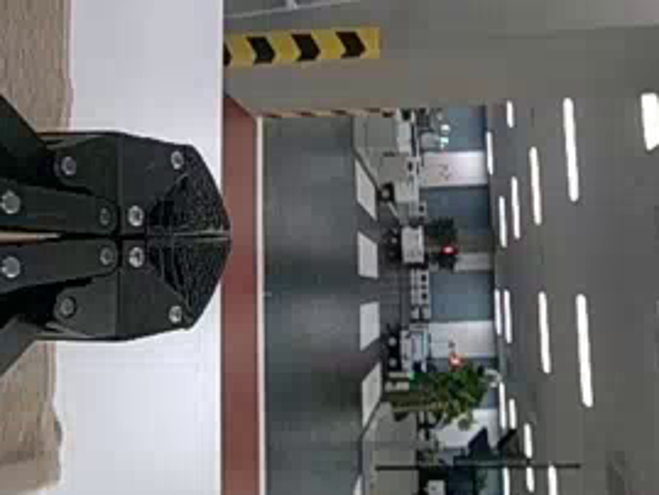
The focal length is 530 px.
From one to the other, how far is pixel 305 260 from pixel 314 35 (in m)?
2.323

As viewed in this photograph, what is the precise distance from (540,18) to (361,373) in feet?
17.501

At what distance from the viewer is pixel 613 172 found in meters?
4.729

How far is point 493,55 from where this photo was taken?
2198mm

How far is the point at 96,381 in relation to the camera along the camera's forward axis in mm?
350

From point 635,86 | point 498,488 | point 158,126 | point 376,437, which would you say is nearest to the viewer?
point 158,126

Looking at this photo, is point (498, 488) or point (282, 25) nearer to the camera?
point (282, 25)

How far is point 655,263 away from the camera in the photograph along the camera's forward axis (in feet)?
12.667

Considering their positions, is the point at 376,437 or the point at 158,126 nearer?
the point at 158,126

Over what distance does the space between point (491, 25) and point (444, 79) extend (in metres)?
0.432

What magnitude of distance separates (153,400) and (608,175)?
5393mm

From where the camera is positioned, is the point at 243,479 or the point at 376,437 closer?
the point at 243,479

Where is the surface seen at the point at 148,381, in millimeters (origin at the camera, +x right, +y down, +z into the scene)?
(-128, 95, 406)

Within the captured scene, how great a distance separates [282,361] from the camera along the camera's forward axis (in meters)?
3.700

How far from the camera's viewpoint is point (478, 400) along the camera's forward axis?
8960 millimetres

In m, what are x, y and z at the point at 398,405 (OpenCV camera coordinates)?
(1.134, 2.569, 8.646)

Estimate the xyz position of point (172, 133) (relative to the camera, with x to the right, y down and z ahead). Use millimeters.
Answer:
(-124, -92, 449)

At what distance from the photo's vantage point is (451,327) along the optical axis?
11.328m

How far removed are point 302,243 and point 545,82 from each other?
7.631 ft

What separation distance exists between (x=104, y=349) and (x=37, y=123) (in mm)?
145

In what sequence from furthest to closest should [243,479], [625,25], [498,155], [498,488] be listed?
[498,488] > [498,155] > [243,479] > [625,25]

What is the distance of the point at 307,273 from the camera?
4406 millimetres

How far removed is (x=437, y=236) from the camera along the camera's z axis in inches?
449.85
